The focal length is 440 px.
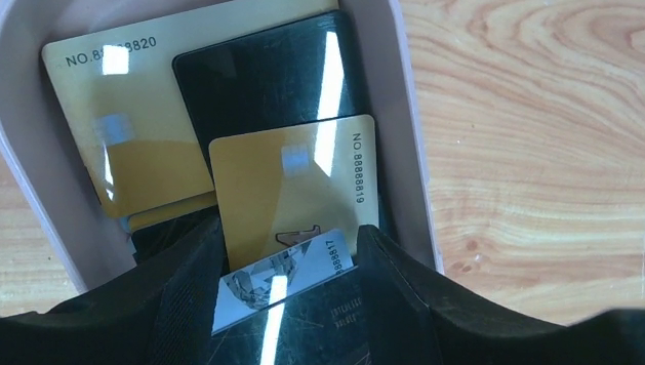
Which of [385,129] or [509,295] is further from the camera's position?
[509,295]

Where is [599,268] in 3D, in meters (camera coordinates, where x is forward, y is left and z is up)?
(0.231, -0.139, -0.043)

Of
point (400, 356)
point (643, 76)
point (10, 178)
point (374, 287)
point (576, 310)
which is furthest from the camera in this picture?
point (576, 310)

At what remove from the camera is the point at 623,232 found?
228mm

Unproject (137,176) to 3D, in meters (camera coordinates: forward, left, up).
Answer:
(0.130, 0.056, 0.002)

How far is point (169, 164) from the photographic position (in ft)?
0.430

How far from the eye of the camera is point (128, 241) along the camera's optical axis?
0.145 m

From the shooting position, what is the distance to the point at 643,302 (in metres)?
0.249

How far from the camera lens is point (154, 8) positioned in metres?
0.134

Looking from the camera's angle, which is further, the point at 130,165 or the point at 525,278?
the point at 525,278

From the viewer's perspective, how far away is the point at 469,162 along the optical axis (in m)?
0.187

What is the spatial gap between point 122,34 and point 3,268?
0.299 feet

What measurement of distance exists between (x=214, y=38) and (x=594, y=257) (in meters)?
0.209

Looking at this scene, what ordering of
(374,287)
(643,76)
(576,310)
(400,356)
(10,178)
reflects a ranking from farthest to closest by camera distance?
(576,310) > (643,76) > (10,178) > (374,287) > (400,356)

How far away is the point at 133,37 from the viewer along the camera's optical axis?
0.122 m

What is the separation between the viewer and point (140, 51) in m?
0.123

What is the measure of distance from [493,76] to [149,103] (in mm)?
130

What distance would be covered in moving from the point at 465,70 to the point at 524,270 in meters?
0.103

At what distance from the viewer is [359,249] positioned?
139 mm

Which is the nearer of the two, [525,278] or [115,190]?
[115,190]

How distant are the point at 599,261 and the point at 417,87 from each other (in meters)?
0.140

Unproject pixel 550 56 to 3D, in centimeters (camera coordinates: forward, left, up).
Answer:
(18.3, -9.2, 5.1)
